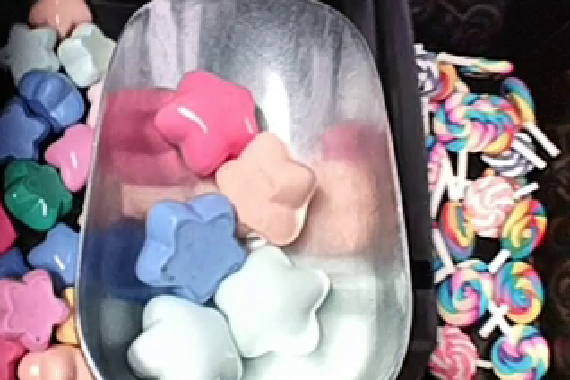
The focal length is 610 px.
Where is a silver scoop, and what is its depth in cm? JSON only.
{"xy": [282, 45], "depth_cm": 13.3}
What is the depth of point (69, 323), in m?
0.169
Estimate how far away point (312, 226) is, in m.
0.124
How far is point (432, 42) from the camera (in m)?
0.237
